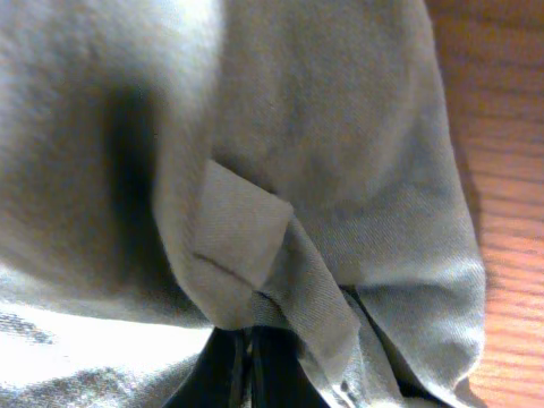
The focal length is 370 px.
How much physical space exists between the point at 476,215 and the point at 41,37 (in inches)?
3.56

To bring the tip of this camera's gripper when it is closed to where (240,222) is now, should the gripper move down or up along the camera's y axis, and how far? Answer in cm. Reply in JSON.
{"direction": "up", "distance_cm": 3.0}

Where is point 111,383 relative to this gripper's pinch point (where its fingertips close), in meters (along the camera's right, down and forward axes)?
(-0.045, 0.023, 0.019)

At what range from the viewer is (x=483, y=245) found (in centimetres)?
8.3

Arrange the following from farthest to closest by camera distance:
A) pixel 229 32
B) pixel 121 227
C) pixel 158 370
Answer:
pixel 158 370
pixel 121 227
pixel 229 32

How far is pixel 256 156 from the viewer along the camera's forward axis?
7.2 cm

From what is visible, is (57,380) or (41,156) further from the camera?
(57,380)

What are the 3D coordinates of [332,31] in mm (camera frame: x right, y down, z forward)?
(10, -29, 62)

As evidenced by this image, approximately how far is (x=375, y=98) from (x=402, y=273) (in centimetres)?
3.9

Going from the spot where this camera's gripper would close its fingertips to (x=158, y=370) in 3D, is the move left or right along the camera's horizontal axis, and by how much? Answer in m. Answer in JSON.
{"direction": "left", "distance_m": 0.028}

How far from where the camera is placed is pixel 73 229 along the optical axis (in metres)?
0.08

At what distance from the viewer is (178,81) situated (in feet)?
0.21

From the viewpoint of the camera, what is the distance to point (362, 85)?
65 mm

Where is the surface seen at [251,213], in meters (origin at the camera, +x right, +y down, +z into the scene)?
(-0.005, 0.002, 0.077)

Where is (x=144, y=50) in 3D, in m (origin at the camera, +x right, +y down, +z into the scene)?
(-0.022, -0.027, 0.063)

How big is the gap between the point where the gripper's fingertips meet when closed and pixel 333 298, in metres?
0.03

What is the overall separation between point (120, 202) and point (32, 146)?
0.067 ft

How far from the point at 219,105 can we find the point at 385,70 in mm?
30

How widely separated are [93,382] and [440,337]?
0.10m

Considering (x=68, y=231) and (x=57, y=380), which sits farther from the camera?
(x=57, y=380)

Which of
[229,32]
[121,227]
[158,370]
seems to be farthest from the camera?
[158,370]

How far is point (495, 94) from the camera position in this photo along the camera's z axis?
0.222 ft

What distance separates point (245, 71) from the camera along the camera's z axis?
2.54 inches

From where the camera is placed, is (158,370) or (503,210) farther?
(158,370)

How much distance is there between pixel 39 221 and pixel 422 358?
0.10 metres

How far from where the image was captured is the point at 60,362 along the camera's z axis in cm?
10.8

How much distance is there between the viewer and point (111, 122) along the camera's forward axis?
0.07m
